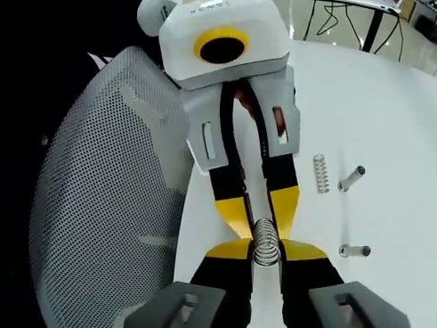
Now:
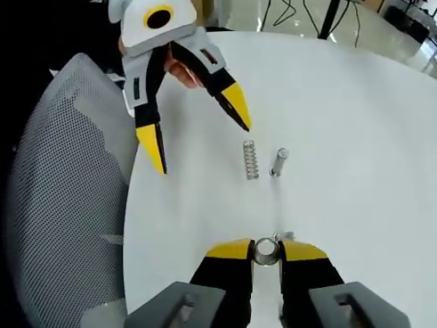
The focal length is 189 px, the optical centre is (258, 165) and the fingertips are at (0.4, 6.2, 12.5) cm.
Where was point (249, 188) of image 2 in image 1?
[319, 202]
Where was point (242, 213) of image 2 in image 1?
[313, 226]
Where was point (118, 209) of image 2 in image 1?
[172, 214]
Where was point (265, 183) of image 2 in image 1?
[335, 197]
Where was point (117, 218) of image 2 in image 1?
[170, 222]
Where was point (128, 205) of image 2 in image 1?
[186, 212]
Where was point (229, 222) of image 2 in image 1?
[299, 234]
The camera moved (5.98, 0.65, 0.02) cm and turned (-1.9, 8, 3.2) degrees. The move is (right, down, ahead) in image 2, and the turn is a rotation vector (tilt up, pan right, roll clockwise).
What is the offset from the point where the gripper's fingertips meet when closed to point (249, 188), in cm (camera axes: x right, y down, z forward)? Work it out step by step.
Match in image 1: (319, 202)
Lens distortion: too large to triangulate
Depth by eye ~ 24.1 cm
Right of the camera = (x - centre x) * depth / focal length = (249 - 258) * 24.1 / 189 = -1.1 cm
Down from the camera = (y - centre y) * depth / focal length = (188 - 165) * 24.1 / 189 = 2.9 cm
From the fingertips = (right, down, depth) - fingertips = (-1.1, 2.9, 24.1) - (0.4, 6.2, 12.5) = (-1.5, -3.3, 11.6) cm
Between the fingers? no
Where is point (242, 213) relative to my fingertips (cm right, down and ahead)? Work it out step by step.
Match in image 1: (313, 226)
Lens distortion: too large to triangulate
Depth by eye ~ 22.7 cm
Right of the camera ~ -2.0 cm
Down from the camera ~ 5.9 cm
From the fingertips = (right, down, depth) - fingertips = (-2.0, 5.9, 22.7) - (0.4, 6.2, 12.5) = (-2.4, -0.3, 10.2) cm
Between the fingers? no
